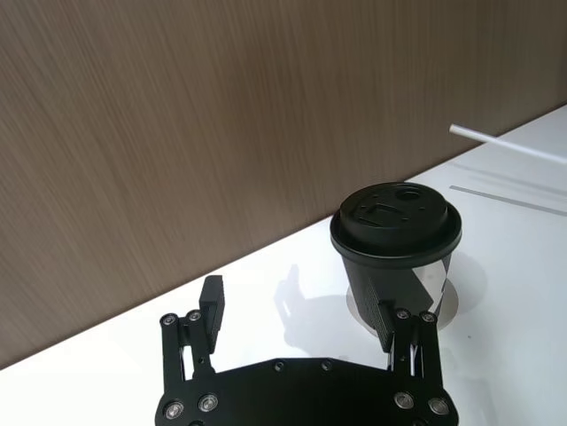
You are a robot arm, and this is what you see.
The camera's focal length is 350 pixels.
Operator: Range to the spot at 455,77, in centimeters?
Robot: 46.6 cm
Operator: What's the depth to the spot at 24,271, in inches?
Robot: 12.5 in
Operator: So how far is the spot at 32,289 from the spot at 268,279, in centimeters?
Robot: 22.6 cm
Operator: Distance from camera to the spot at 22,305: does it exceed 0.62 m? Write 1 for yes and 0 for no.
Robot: 0
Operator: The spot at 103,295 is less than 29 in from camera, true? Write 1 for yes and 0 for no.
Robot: 1
